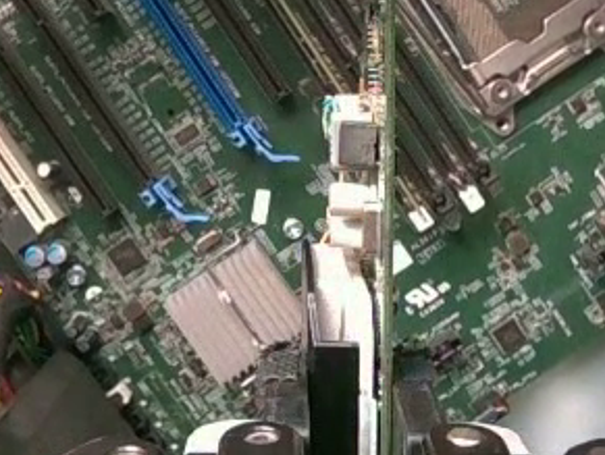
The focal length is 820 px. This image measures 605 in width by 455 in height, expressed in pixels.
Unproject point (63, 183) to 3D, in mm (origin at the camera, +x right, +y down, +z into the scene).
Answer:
(-94, -18, 322)

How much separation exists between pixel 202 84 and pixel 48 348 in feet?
0.372

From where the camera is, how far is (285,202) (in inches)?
12.89

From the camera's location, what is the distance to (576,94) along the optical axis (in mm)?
325

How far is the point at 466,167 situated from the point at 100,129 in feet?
0.474

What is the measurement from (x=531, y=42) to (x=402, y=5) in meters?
0.053

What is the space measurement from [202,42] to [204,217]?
0.223ft

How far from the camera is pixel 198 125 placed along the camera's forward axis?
0.321 metres

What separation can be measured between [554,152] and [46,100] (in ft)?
0.664

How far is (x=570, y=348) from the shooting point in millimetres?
342

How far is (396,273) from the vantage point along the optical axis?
0.338 metres

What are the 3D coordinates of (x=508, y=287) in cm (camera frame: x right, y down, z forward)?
(8.4, 2.4, 33.7)

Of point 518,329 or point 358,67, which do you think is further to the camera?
point 518,329

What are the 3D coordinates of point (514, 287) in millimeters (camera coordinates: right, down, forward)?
(86, 24, 337)

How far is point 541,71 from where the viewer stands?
1.044ft

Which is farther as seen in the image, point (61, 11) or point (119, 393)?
point (119, 393)

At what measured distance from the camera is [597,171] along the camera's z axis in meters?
0.330

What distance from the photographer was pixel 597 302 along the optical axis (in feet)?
1.114

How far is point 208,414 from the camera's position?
1.114ft

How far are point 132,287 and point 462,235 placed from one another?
13.4 cm
